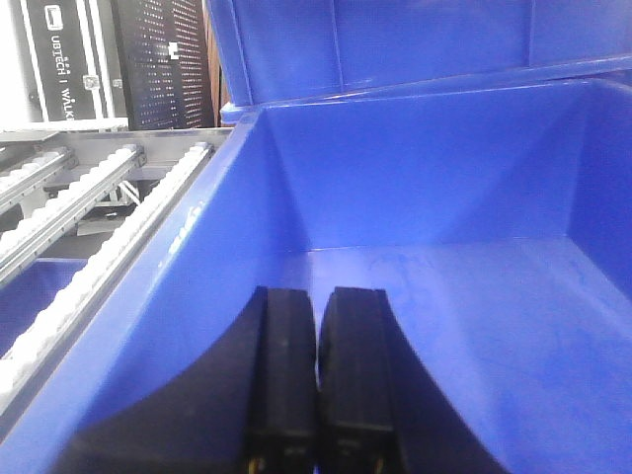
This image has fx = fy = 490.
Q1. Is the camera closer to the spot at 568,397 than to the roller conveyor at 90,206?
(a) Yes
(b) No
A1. (a)

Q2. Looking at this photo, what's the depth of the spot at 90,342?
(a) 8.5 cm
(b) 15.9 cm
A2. (b)

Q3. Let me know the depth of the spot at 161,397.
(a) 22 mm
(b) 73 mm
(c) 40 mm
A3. (b)

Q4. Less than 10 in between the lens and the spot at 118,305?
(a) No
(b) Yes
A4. (b)

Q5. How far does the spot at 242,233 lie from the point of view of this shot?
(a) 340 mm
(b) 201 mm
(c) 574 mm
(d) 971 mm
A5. (a)

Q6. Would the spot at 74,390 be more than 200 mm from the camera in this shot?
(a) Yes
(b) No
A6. (b)

